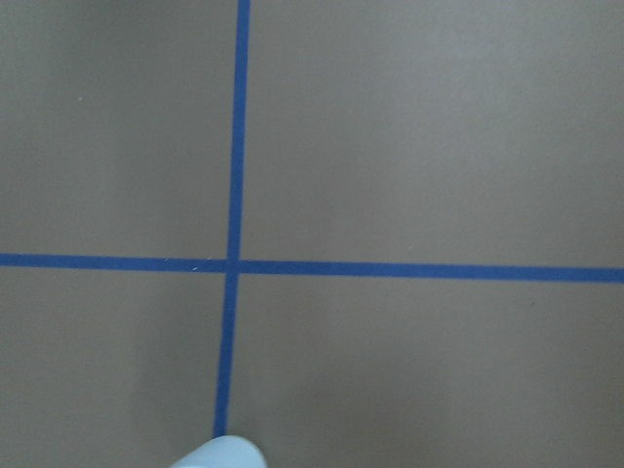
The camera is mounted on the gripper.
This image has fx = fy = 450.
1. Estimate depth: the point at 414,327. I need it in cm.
32.4
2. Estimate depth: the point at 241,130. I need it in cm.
34.7
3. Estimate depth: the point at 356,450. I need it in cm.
32.0
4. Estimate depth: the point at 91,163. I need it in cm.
35.5
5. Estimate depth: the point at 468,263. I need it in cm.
32.5
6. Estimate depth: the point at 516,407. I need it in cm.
31.4
